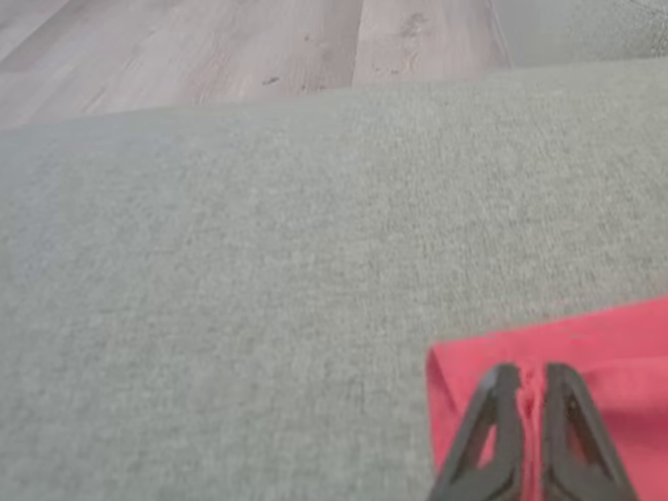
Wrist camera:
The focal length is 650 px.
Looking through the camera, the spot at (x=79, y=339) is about 18.4 cm away.
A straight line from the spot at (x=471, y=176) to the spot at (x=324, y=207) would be 4.6 cm long.
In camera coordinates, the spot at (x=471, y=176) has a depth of 20.7 cm.
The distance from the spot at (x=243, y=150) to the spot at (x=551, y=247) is 13.3 cm.
